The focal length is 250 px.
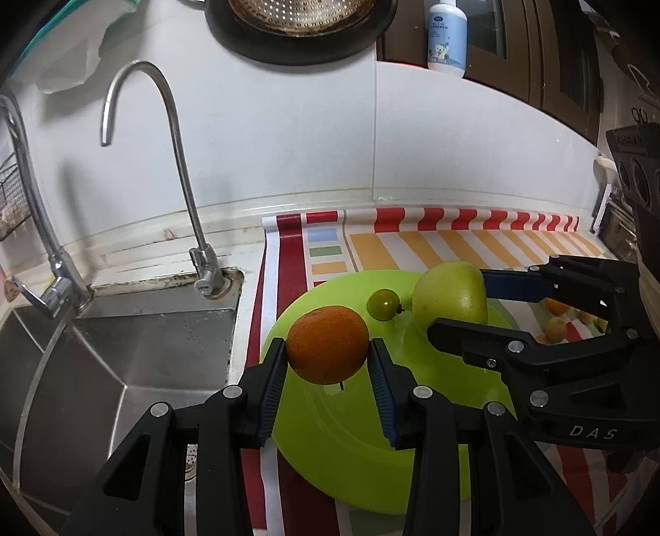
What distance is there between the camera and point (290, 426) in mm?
137

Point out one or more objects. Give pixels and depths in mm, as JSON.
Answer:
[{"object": "plate", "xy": [351, 454], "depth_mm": 127}, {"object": "small green fruit", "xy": [384, 304], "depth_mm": 213}, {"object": "tap", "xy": [189, 198], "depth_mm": 220}]

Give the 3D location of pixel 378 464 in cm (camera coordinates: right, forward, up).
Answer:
(3.0, 12.1, -11.0)

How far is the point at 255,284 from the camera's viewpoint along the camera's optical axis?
11.06 inches

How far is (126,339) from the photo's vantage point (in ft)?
0.769

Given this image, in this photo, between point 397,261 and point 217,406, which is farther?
point 397,261

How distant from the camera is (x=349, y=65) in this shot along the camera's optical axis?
22.7 cm

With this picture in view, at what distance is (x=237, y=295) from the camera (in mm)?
279

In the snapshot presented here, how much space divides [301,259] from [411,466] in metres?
0.254

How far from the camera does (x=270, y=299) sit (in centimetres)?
25.9

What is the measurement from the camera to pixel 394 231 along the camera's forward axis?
36.2 cm

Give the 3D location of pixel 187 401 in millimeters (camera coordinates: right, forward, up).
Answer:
(-125, 183, -108)

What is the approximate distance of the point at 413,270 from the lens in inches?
11.41

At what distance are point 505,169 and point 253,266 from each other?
0.442 metres

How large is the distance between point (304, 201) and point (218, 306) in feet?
0.592

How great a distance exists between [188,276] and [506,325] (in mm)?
375

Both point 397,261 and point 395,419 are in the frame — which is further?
point 397,261

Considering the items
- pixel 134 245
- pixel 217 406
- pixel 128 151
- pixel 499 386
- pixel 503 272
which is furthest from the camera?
pixel 134 245
